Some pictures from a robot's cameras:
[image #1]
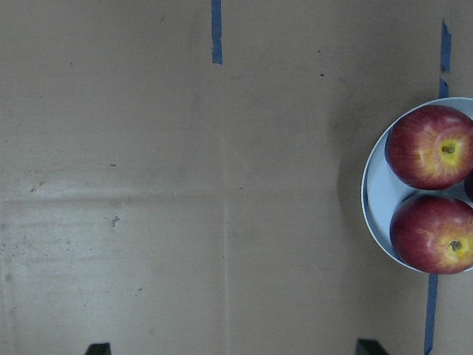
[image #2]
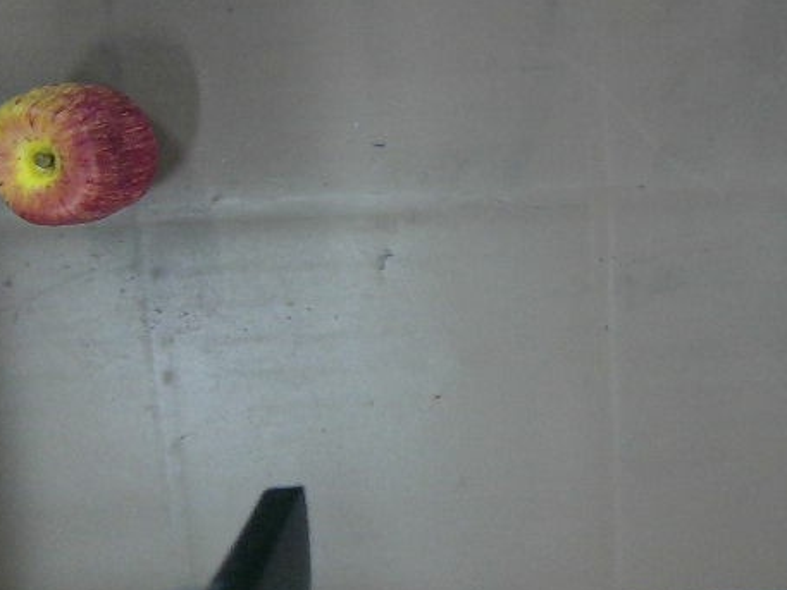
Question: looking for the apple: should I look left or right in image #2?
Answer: Left

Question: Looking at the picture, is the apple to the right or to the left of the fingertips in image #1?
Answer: Right

